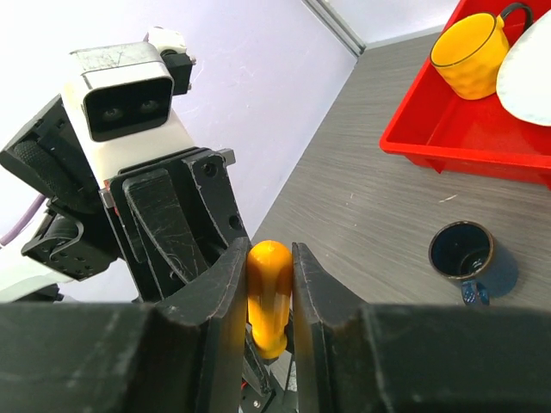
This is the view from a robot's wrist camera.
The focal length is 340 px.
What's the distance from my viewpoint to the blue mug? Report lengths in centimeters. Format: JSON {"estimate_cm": 37.9}
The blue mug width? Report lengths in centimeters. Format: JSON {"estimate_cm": 5.6}
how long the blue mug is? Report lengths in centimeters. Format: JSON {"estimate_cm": 8.8}
